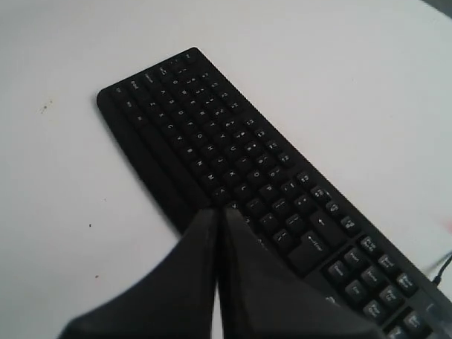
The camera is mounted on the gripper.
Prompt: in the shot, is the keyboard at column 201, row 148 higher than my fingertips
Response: Yes

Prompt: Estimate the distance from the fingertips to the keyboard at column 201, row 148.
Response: About 259 mm

